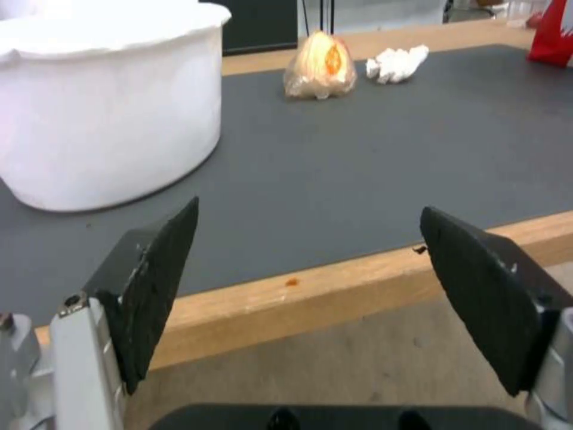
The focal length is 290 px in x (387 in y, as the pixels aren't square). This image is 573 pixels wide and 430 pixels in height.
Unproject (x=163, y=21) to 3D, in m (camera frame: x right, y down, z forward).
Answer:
(-0.147, -0.175, 0.344)

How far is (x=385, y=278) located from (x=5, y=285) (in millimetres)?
230

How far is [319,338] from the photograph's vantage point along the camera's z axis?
1067mm

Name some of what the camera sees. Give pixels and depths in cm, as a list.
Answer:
- bowl (107, 101): 18.9 cm

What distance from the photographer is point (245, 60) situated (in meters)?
0.586

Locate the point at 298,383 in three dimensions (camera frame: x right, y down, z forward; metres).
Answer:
(0.041, 0.411, 0.946)

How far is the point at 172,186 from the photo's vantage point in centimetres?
25.0

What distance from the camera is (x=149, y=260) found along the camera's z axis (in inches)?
3.56

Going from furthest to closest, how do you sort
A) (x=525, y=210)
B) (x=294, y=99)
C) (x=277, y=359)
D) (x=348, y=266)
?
(x=277, y=359)
(x=294, y=99)
(x=525, y=210)
(x=348, y=266)

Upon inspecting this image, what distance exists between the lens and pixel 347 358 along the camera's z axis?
99.5cm

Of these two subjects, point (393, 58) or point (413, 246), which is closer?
point (413, 246)

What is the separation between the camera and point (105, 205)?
22.6 cm

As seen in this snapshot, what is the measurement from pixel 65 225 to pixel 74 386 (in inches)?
7.82

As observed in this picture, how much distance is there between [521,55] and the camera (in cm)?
49.4

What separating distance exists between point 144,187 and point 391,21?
345.2 centimetres

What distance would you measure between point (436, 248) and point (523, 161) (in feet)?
0.653

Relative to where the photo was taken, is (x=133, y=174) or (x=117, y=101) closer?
(x=117, y=101)

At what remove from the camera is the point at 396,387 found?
91.0 centimetres
